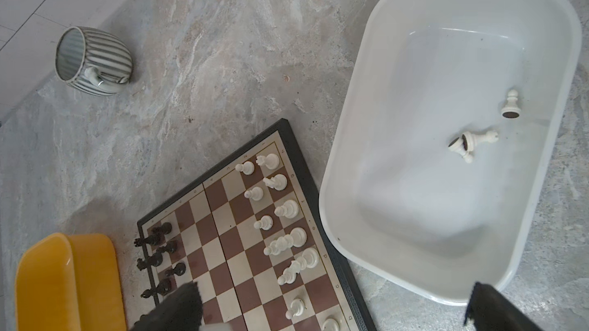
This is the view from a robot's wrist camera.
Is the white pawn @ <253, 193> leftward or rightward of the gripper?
left

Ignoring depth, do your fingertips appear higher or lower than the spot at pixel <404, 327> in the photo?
higher

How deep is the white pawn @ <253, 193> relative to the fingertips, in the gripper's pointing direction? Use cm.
21.7 centimeters

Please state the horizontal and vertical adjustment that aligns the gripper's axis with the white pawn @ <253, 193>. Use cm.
9.5 centimeters left, then 11.7 centimeters down

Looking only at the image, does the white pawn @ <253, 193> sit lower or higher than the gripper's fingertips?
higher

